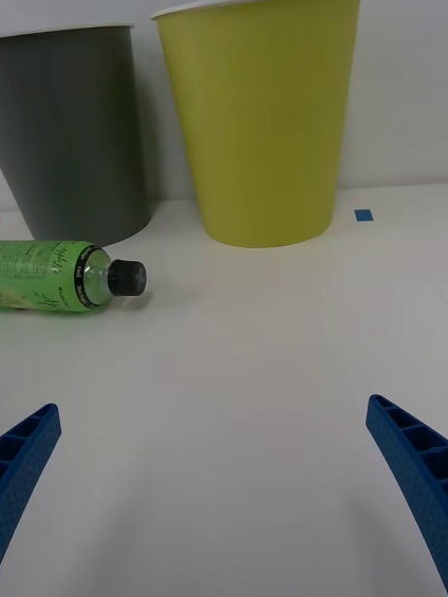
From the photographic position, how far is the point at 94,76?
0.407 metres

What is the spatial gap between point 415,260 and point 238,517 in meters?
0.300

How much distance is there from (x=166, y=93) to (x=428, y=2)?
0.324 meters

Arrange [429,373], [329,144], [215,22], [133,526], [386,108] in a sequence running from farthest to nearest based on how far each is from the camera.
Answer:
1. [386,108]
2. [329,144]
3. [215,22]
4. [429,373]
5. [133,526]

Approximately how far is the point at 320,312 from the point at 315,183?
153 millimetres

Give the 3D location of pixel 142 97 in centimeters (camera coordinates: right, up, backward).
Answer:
(-11.0, 27.1, -54.9)

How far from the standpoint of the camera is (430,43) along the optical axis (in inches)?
19.13

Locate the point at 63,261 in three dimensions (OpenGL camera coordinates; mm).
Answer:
(-134, 31, -342)

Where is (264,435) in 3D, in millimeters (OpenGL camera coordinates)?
(24, -80, -244)

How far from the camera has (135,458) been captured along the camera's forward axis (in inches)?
9.43

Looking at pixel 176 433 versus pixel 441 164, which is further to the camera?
pixel 441 164

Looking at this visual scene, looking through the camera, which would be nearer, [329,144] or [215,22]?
[215,22]

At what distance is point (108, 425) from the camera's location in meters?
0.262

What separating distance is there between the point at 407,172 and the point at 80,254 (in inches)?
18.09

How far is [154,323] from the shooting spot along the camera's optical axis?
0.352 m

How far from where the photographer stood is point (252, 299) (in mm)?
370

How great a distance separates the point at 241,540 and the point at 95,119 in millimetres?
407

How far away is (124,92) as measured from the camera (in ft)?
1.469

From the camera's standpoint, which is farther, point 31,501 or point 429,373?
point 429,373

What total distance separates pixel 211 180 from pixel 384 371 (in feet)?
0.848

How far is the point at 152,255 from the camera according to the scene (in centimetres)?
46.9

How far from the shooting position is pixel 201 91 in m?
0.374

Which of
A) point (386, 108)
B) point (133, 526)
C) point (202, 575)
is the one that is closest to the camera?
point (202, 575)
